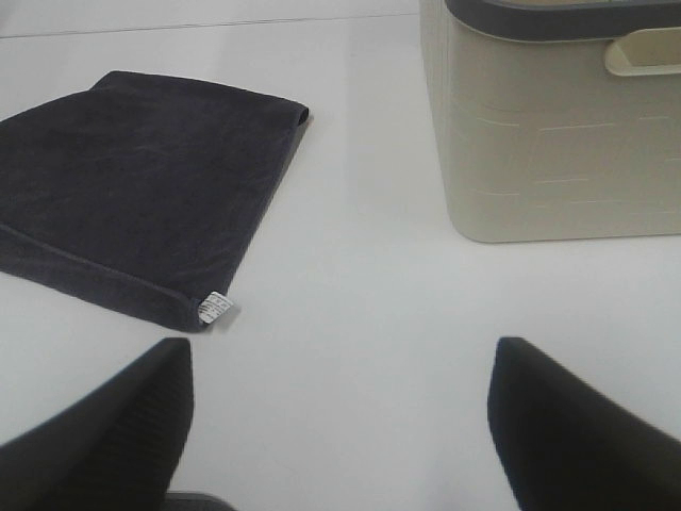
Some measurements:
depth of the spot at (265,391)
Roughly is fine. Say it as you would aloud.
thirty-three centimetres
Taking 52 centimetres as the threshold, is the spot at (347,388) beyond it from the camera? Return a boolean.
false
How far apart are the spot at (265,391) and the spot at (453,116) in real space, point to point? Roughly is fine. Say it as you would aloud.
twenty-one centimetres
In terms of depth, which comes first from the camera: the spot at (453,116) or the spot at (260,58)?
the spot at (453,116)
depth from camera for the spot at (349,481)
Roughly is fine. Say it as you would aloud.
twenty-nine centimetres
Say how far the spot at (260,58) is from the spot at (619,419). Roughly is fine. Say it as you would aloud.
fifty-five centimetres
